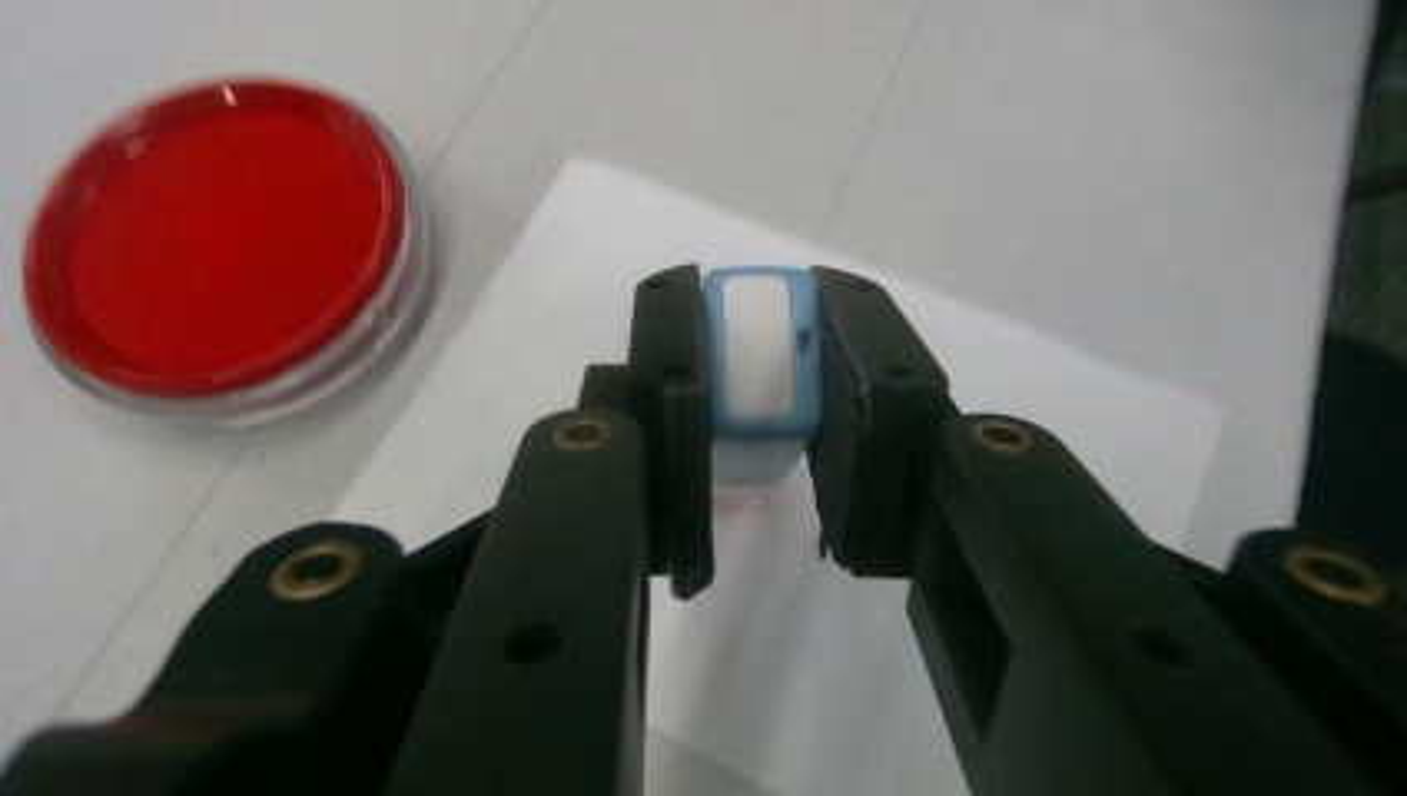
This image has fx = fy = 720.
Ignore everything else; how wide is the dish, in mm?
74 millimeters.
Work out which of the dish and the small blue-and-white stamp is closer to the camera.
The small blue-and-white stamp.
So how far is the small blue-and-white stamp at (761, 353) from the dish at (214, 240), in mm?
123 millimeters.
